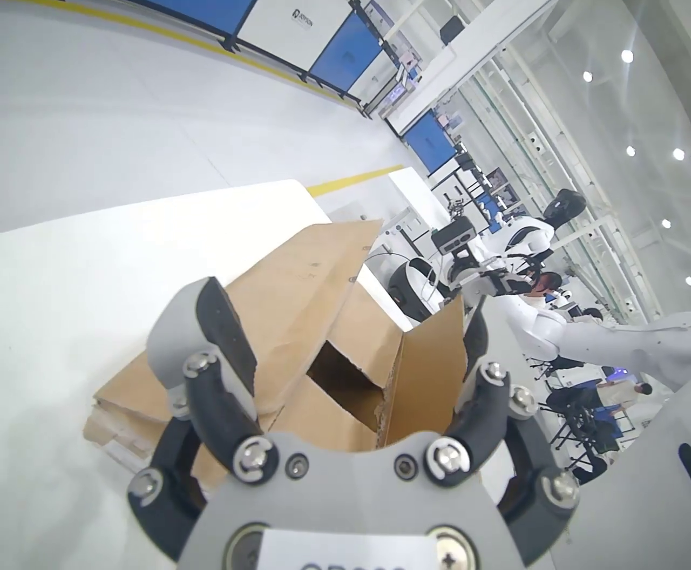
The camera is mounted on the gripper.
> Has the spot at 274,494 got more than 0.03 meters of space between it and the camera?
Yep.
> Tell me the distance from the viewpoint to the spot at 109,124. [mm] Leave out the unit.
1111
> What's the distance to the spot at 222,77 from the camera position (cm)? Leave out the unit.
199.7
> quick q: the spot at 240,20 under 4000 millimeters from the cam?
Yep.
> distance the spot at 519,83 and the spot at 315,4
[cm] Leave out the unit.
489.2
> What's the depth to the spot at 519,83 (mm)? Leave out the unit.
5074
